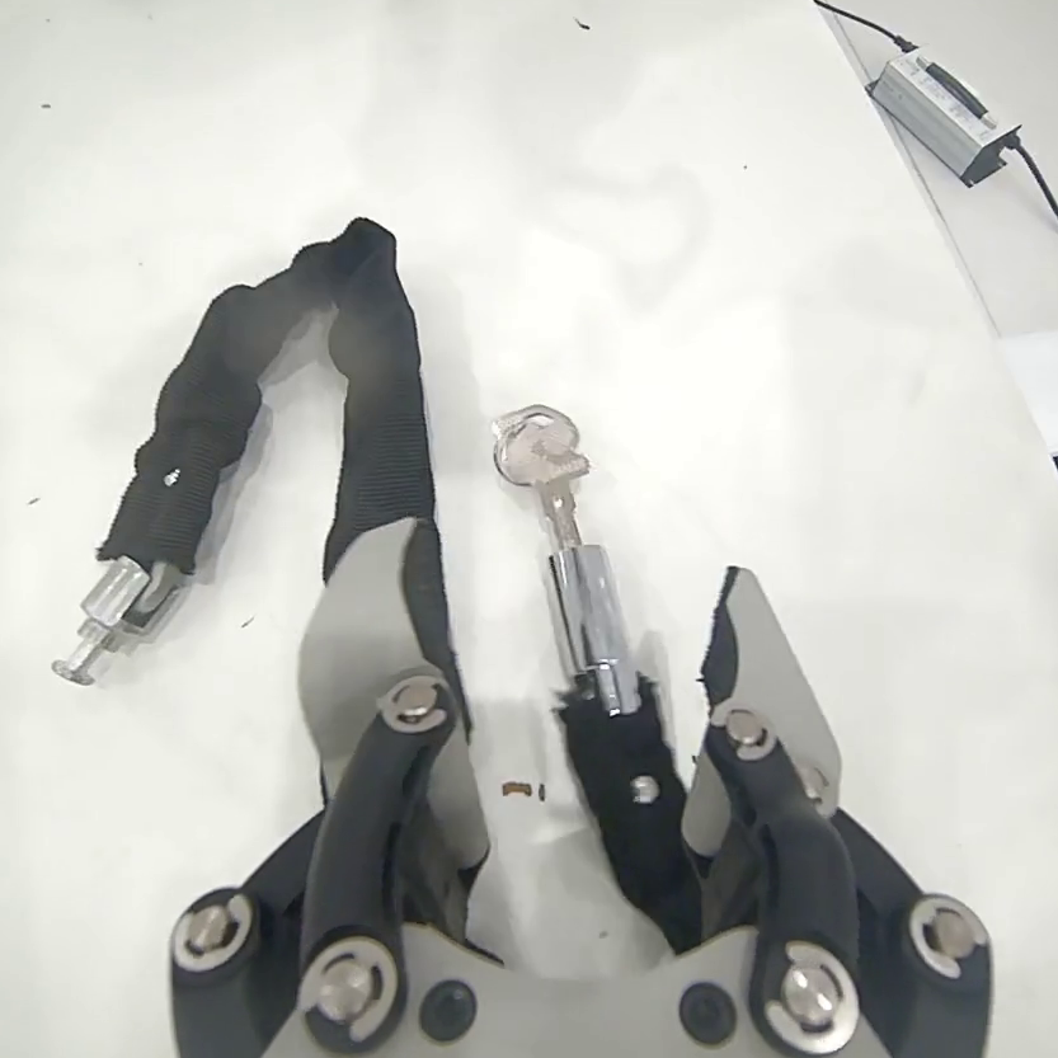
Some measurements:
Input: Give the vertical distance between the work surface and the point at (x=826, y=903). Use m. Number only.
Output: 0.110
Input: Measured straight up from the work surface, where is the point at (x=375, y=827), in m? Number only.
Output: 0.100
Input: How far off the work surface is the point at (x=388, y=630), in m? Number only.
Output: 0.089
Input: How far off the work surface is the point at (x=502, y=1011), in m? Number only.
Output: 0.111
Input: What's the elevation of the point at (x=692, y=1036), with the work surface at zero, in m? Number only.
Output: 0.113
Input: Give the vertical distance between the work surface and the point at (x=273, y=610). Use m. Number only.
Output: 0.000
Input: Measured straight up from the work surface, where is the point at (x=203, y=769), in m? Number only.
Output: 0.000
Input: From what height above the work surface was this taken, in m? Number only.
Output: 0.177
